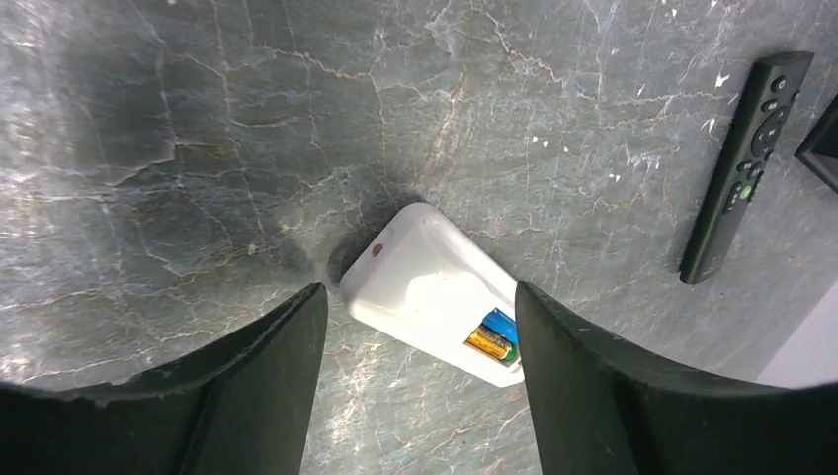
the brownish-gold battery at 484,338 sideways correction: 28mm to the right
distance from fingertips to the black remote at 778,71: 224mm
tool tip to the brownish-gold battery at 484,338 along axis: 7mm
